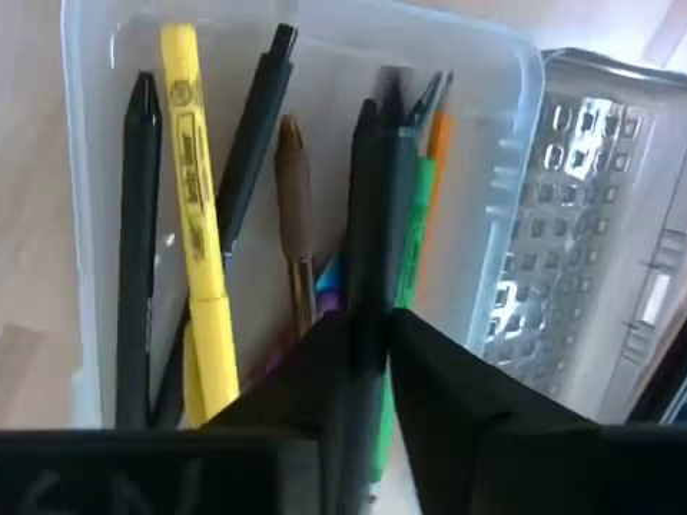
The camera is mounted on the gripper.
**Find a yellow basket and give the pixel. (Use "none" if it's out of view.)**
none

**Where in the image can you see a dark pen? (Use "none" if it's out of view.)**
(x=364, y=215)

